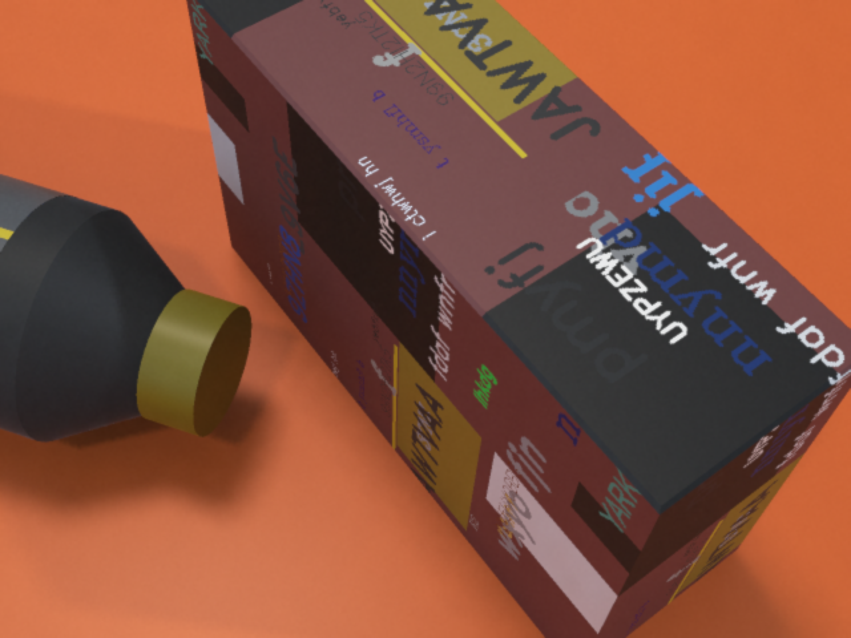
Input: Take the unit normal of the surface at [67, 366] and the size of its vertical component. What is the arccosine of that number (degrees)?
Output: 57 degrees
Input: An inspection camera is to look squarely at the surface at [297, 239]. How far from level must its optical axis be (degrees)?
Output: 0 degrees
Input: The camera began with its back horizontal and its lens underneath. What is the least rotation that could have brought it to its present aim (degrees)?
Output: 32 degrees
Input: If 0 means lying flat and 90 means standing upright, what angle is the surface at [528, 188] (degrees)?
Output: 0 degrees
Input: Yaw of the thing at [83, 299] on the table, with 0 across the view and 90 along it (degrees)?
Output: 19 degrees
